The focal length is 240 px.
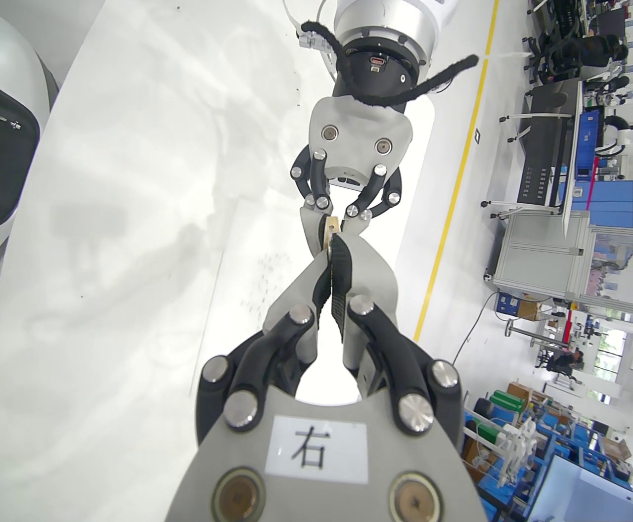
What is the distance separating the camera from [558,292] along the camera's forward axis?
2.227m

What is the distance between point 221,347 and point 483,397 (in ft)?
15.469

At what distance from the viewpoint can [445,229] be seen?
82.72 inches

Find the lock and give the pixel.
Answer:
[333, 228]

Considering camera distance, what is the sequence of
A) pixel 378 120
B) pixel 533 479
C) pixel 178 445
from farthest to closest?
pixel 533 479 → pixel 178 445 → pixel 378 120

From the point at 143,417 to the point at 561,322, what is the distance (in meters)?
5.703

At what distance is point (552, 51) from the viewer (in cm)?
288.9

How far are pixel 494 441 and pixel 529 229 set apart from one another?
2516 millimetres

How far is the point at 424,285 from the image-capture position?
6.601 feet

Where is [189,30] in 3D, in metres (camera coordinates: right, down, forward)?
(-0.169, -0.280, 0.275)

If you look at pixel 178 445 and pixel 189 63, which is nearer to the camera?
pixel 189 63

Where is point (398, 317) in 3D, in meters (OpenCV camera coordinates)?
(0.618, 0.535, 1.843)

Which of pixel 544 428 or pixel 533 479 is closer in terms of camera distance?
pixel 533 479

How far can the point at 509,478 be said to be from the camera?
1974mm

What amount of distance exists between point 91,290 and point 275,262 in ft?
0.780

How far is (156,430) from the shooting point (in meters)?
0.309

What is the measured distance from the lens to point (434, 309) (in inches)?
85.04

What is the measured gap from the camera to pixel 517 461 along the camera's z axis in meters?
1.960
